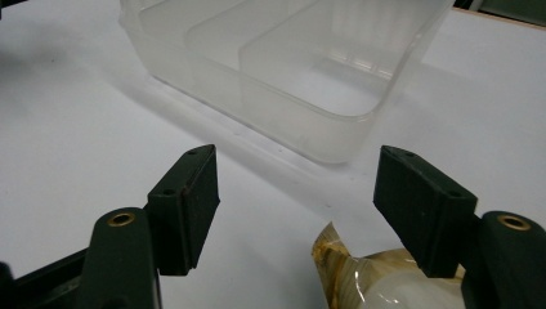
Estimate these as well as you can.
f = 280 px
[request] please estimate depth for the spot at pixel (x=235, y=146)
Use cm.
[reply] 20.6 centimeters.
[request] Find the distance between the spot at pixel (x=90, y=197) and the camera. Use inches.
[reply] The camera is 7.0 inches from the spot at pixel (x=90, y=197).
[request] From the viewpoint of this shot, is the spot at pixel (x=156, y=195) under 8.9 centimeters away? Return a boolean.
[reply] true
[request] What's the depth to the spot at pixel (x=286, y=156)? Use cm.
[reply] I'd estimate 19.9 centimeters.
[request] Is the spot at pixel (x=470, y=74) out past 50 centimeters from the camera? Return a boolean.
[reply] false
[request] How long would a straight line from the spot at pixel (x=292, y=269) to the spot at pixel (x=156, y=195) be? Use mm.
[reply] They're about 103 millimeters apart.
